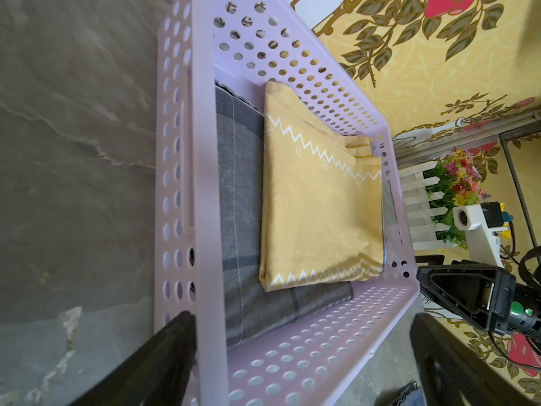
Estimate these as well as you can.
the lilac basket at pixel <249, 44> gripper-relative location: 0.047 metres left, then 0.110 metres up, then 0.177 metres forward
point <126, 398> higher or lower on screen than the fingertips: lower
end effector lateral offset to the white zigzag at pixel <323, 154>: 0.029 metres right
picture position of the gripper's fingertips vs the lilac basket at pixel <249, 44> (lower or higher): lower
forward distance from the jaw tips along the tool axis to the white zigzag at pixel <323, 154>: 0.224 metres
